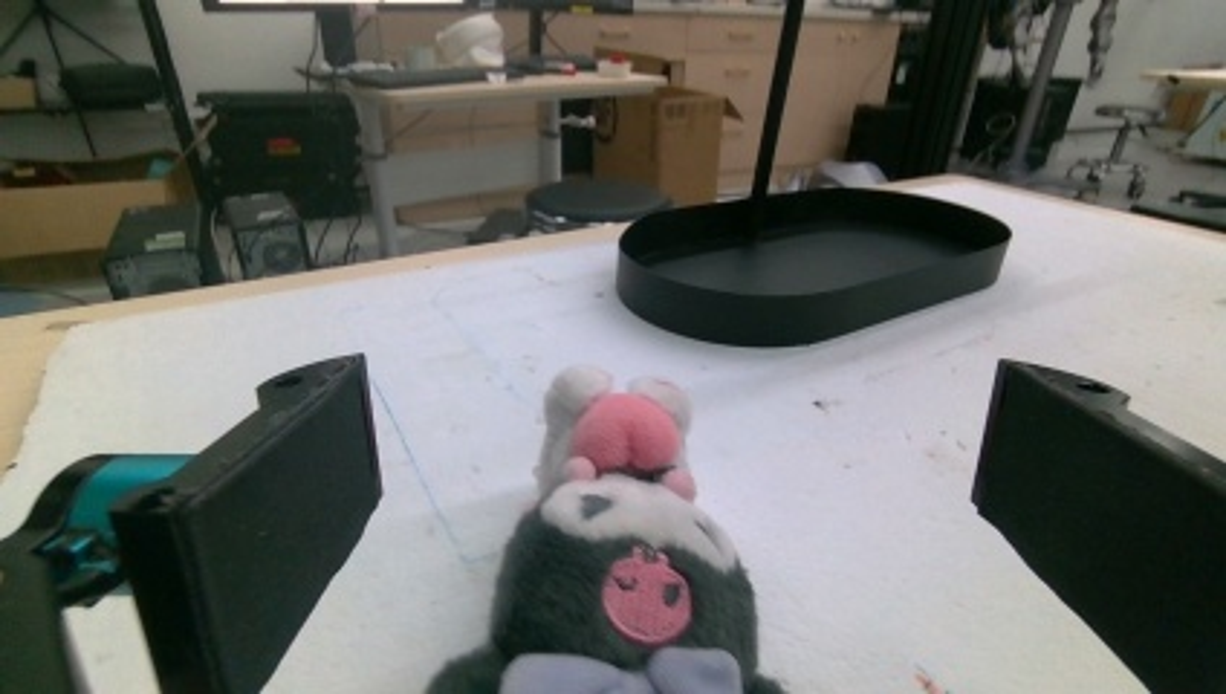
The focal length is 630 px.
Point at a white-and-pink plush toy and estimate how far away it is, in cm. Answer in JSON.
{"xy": [614, 432], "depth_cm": 17.0}
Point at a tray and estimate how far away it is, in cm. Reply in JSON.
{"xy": [857, 253], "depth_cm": 46.4}
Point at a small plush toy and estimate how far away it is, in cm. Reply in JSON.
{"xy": [623, 617], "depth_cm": 12.5}
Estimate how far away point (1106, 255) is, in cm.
47.5
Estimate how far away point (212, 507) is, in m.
0.057
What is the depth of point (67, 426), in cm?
25.8
